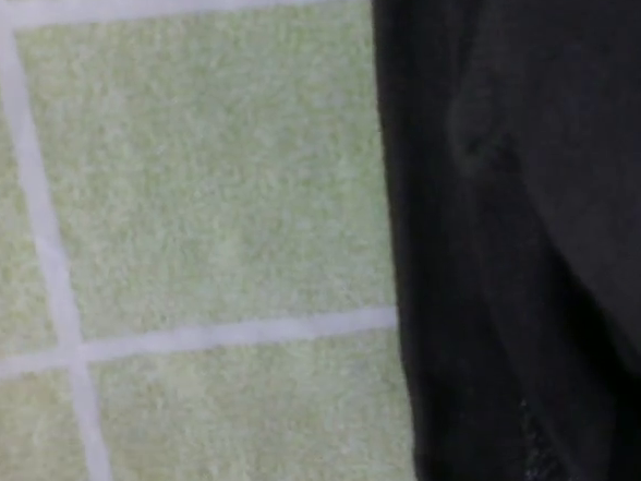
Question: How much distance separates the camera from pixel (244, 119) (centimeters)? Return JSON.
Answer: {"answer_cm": 10.1}

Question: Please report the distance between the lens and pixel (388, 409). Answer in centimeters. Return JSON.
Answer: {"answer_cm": 11.5}

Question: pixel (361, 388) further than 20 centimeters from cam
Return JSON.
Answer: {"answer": false}

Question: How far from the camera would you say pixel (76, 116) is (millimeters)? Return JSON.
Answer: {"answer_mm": 100}

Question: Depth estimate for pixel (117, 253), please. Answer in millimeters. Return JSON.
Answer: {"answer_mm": 106}

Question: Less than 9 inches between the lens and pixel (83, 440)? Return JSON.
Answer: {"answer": true}

